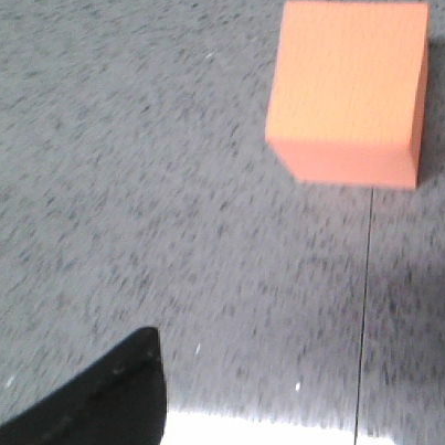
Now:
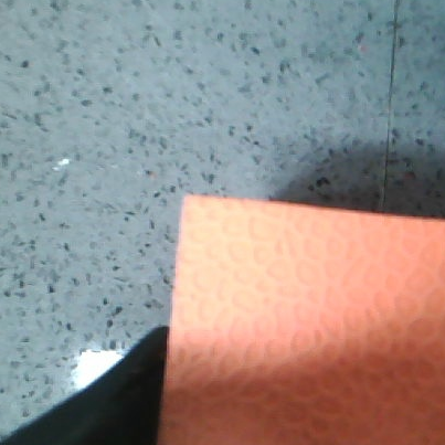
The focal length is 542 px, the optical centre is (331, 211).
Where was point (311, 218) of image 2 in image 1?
[335, 12]
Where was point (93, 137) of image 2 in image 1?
[227, 43]
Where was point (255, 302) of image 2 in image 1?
[311, 44]
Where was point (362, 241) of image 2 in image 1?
[356, 19]
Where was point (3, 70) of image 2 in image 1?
[182, 13]
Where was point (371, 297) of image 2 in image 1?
[359, 39]
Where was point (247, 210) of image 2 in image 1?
[309, 10]
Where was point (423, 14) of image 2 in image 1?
out of view
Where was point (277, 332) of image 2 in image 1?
[320, 54]
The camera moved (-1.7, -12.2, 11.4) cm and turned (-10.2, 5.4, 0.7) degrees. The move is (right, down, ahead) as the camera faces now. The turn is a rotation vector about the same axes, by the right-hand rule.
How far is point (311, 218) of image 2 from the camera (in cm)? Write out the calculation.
Same point in image 1: (335, 12)
Lens distortion: small
Without the rotation = (335, 12) rotated by (10.2, -5.4, -0.7) degrees = (278, -107)
Shift in y = -107 - 218 = -325 px
Pixels from centre = -107 - 211 = -318 px
Depth = (focal length * move down - pixels from centre * move ahead) / shift = (542 * (-12.2) - (-318) * 11.4) / (-325) = (-6612.4 - (-3625.2)) / (-325) = -2987.2 / (-325) = 9.2 cm
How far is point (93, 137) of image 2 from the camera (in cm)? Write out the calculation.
Same point in image 1: (227, 43)
Lens distortion: small
Without the rotation = (227, 43) rotated by (10.2, -5.4, -0.7) degrees = (160, -74)
Shift in y = -74 - 137 = -211 px
Pixels from centre = -74 - 211 = -285 px
Depth = (focal length * move down - pixels from centre * move ahead) / shift = (542 * (-12.2) - (-285) * 11.4) / (-211) = (-6612.4 - (-3249)) / (-211) = -3363.4 / (-211) = 15.9 cm
